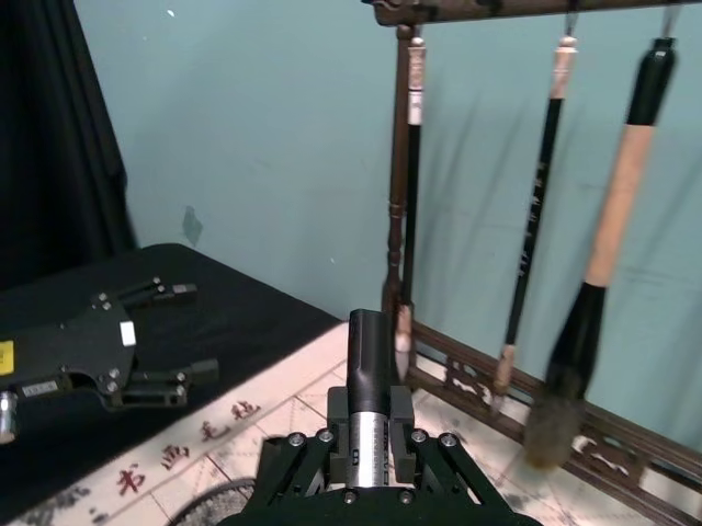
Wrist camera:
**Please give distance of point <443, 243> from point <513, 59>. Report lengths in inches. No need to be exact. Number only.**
7

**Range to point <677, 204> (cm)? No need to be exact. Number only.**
30

